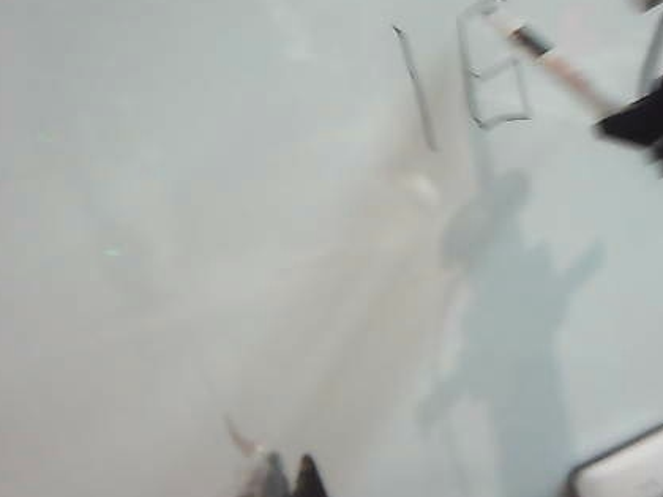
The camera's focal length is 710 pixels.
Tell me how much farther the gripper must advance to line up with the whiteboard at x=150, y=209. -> 379 mm.
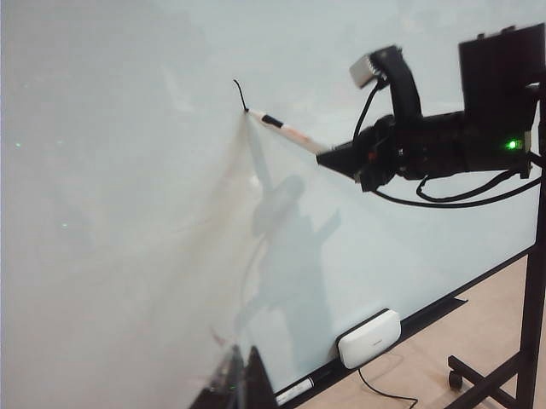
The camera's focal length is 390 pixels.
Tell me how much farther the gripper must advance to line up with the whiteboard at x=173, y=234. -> 346 mm.
